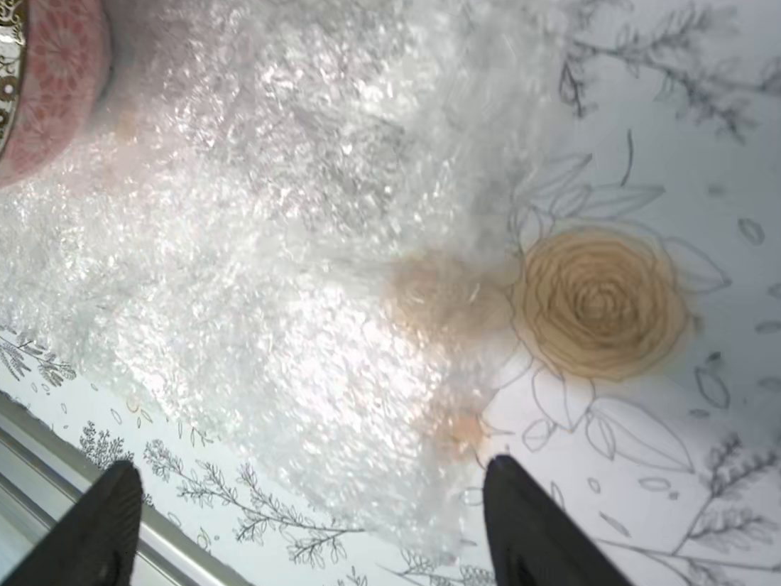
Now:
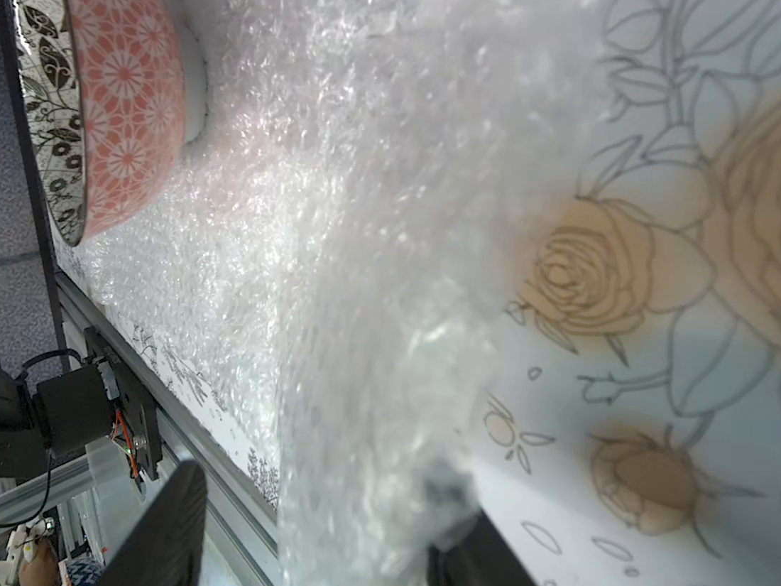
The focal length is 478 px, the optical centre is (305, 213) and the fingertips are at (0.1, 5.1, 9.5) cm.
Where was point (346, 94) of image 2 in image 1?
[288, 137]
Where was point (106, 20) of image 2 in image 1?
out of view
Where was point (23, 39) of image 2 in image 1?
out of view
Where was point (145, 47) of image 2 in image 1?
[85, 29]
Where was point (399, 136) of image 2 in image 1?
[343, 191]
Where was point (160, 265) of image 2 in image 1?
out of view
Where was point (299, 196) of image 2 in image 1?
[213, 204]
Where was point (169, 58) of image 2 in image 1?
[99, 41]
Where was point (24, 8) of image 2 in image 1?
out of view
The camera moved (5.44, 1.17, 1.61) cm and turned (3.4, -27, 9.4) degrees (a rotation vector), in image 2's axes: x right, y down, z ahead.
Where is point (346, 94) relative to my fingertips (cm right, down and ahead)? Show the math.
Same point in image 1: (288, 137)
Lens distortion: small
Without the rotation = (288, 137) rotated by (-3.4, 27, -9.4) degrees = (514, 145)
Shift in x = 514 - 346 = 168 px
Pixels from centre = 514 - 305 = 209 px
Depth = (focal length * move right - pixels from centre * move ahead) / shift = (478 * 5.44 - 209 * 1.61) / 168 = (2600.32 - 336.49) / 168 = 2263.83 / 168 = 13.5 cm
Right of the camera ≈ 1.1 cm
Down from the camera ≈ -3.1 cm
From the fingertips = (right, down, depth) - fingertips = (1.1, -3.1, 13.5) - (0.1, 5.1, 9.5) = (1.0, -8.2, 4.0) cm
If I closed now, would that point be between the fingertips? no
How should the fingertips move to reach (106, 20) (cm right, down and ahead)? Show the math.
Same point in image 1: out of view, so can't triangulate
Estimated depth ≈ 14.6 cm
Right of the camera ≈ -6.1 cm
Down from the camera ≈ -5.5 cm
From the fingertips = (right, down, depth) - fingertips = (-6.1, -5.5, 14.6) - (0.1, 5.1, 9.5) = (-6.2, -10.6, 5.1) cm
If I closed now, would that point be between the fingertips? no
